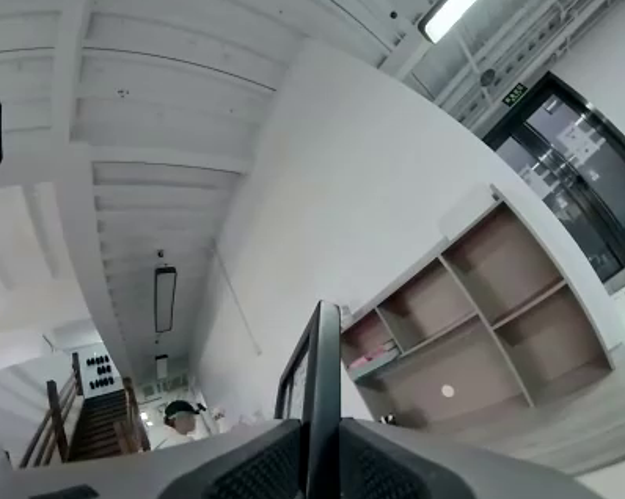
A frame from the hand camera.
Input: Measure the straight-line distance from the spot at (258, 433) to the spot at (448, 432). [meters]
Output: 0.933 m
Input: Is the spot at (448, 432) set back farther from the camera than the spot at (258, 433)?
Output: yep
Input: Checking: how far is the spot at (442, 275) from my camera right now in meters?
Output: 0.784 m
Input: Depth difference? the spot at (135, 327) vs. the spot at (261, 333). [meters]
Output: 0.910 m
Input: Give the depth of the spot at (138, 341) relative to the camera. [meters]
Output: 2.883 m
